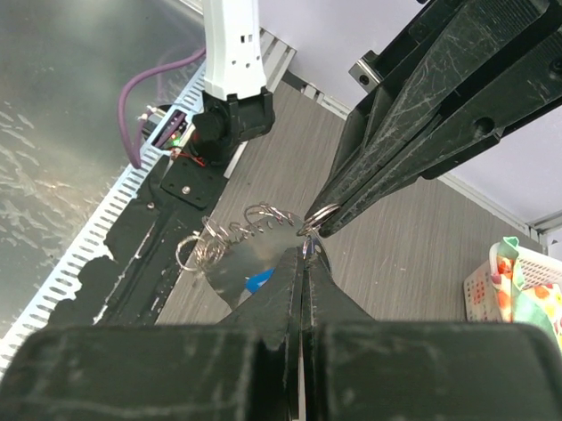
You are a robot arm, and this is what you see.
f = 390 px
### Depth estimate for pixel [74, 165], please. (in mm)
512 mm

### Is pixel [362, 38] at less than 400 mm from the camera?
Nope

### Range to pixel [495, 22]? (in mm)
134 mm

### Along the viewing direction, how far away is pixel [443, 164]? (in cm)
19.5 cm

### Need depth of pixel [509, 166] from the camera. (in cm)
81.5 cm

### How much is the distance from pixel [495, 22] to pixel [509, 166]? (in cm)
80.5 cm

